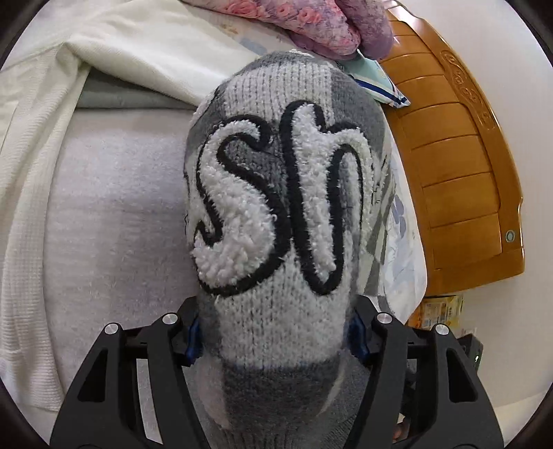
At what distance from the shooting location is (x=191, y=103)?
0.179 meters

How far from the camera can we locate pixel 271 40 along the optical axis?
1.050ft

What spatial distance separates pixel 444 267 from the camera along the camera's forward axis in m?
0.664

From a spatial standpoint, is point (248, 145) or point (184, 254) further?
point (184, 254)

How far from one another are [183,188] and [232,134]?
0.116 m

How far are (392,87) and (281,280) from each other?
1.033 meters

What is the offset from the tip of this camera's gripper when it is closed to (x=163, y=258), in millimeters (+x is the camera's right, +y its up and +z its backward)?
(-86, 9, -18)

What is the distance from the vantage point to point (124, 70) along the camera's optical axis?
11.8 cm

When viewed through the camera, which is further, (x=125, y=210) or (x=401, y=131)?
(x=401, y=131)

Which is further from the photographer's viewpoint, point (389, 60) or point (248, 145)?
point (389, 60)

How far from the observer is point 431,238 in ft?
2.357

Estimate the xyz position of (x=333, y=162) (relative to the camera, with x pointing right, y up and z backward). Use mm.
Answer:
(21, 22, -72)

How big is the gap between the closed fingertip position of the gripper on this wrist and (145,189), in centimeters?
12.2

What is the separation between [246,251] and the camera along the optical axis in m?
0.070

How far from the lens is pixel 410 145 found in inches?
30.10

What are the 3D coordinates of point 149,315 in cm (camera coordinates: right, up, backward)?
(-9.5, -6.9, -13.0)

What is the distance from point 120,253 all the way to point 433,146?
1.040 meters

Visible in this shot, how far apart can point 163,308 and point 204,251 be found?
0.335 feet

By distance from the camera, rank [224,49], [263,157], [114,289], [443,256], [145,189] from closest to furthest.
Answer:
[263,157]
[114,289]
[145,189]
[224,49]
[443,256]

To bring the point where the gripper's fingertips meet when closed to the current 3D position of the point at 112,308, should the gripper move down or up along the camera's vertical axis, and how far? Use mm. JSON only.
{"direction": "down", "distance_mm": 26}

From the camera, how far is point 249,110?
0.071 metres

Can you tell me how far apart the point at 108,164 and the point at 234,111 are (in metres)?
0.126

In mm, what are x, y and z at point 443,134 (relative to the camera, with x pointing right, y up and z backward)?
(729, 392, -656)

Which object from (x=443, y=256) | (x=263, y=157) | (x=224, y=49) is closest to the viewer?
(x=263, y=157)

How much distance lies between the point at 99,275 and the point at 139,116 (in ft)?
0.453

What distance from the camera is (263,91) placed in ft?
0.232

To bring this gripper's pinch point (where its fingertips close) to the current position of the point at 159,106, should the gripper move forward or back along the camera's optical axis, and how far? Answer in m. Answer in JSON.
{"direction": "forward", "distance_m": 0.028}
